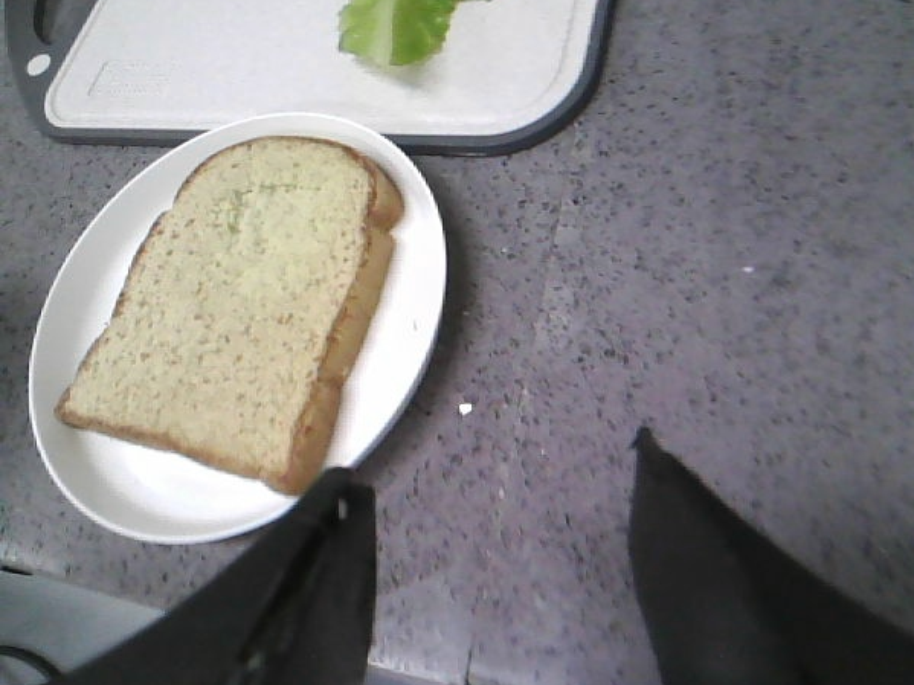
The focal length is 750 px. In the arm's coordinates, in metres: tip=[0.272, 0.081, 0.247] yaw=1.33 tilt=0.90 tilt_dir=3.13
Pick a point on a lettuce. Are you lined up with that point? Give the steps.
Lettuce: pixel (394, 19)
Going straight down, the gripper lands at: (629, 619)
Error right in the picture ≈ -0.071 m
Error up in the picture ≈ 0.246 m
Picture right, in the arm's axes = (cos(yaw), sin(yaw)) = (cos(1.33), sin(1.33)) = (0.238, 0.971)
Picture up, in the arm's axes = (-sin(yaw), cos(yaw)) = (-0.971, 0.238)
Move = error right · picture right + error up · picture up = -0.071 · (0.238, 0.971) + 0.246 · (-0.971, 0.238) = (-0.256, -0.010) m
Goal = tip + move = (0.272, 0.081) + (-0.256, -0.010) = (0.016, 0.071) m
Length of the move = √((-0.256)² + (-0.010)²) = 0.256 m
Lined up (within 0.02 m)? 0.256 ≥ 0.02, so no
